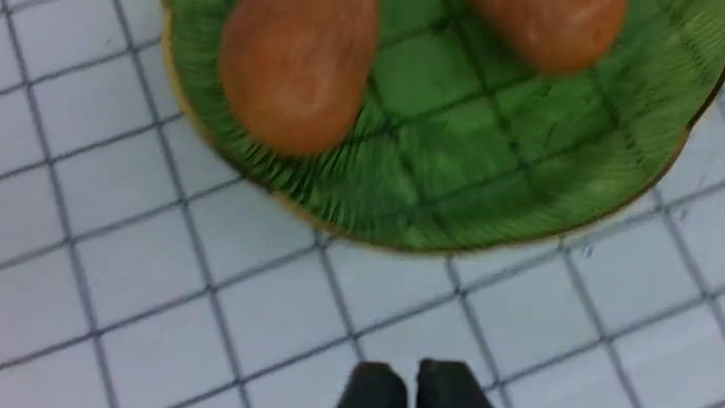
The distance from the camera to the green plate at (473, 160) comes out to 416 millimetres.
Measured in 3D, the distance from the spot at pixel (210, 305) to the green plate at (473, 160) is 128 millimetres.
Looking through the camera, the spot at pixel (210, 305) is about 391 millimetres away.
